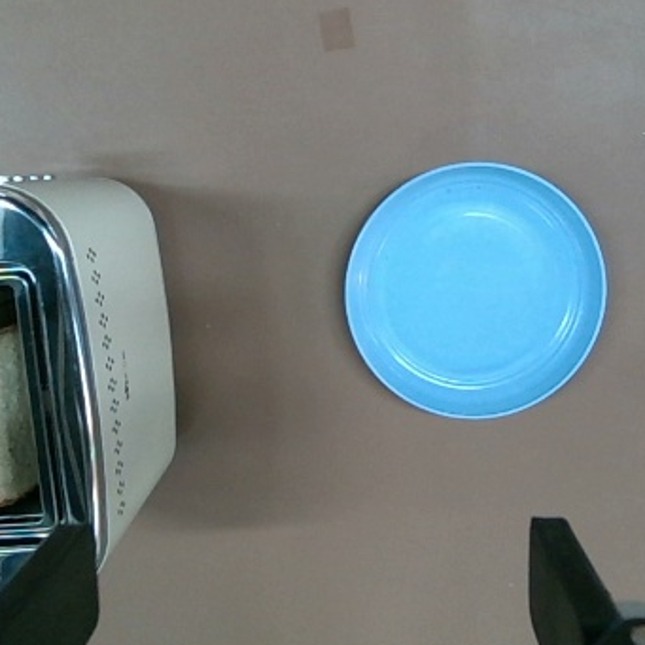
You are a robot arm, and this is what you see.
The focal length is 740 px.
From fingertips to the blue plate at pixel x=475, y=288, what's the distance, in m?
Answer:
0.424
